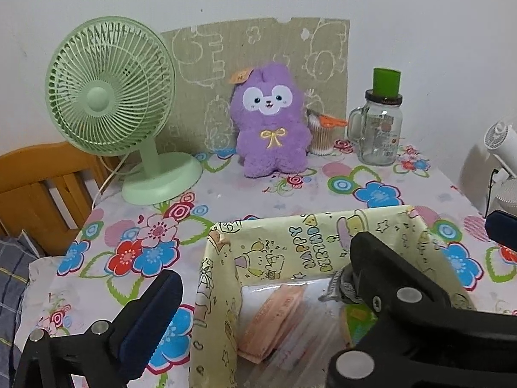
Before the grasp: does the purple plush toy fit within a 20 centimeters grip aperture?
Yep
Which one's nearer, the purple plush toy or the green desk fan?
The green desk fan
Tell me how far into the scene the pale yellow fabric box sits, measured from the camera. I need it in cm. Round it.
24 centimeters
